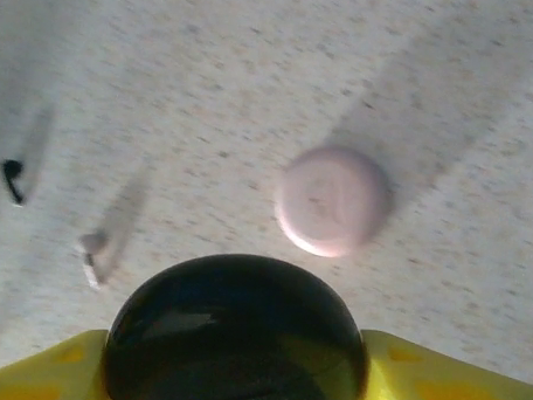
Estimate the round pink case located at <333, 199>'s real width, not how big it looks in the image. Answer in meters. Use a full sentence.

From the image, the width of the round pink case located at <333, 199> is estimated at 0.050 m.

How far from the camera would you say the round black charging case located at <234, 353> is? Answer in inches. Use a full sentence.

In this image, the depth of the round black charging case located at <234, 353> is roughly 2.9 in.

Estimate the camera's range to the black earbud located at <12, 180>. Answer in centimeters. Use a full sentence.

In camera coordinates, the black earbud located at <12, 180> has a depth of 32.3 cm.

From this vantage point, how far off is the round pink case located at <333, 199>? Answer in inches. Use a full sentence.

The distance from the camera to the round pink case located at <333, 199> is 7.7 in.

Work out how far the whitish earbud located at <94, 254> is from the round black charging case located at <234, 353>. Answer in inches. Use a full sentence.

The distance of the whitish earbud located at <94, 254> from the round black charging case located at <234, 353> is about 8.8 in.

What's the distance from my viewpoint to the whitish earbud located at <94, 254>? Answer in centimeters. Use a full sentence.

From where the picture was taken, the whitish earbud located at <94, 254> is about 27.9 cm away.

